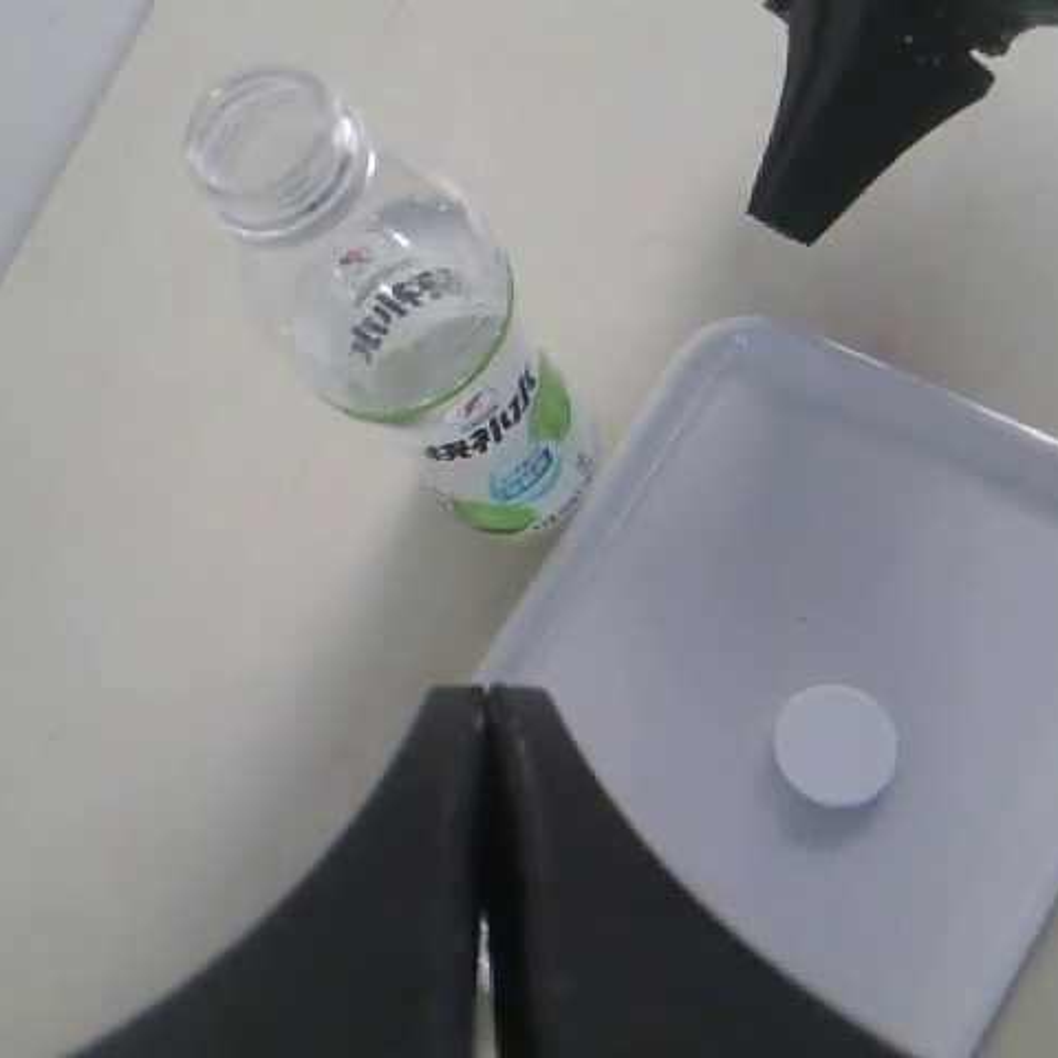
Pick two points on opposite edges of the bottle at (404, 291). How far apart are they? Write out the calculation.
Physical span ≈ 6.1 cm
Endpoints: (302, 374), (484, 227)
Span in the image = √((484 - 302)² + (374 - 227)²) = 234 px
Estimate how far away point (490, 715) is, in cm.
10.8
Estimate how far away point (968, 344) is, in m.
0.402
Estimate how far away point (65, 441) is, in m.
0.495
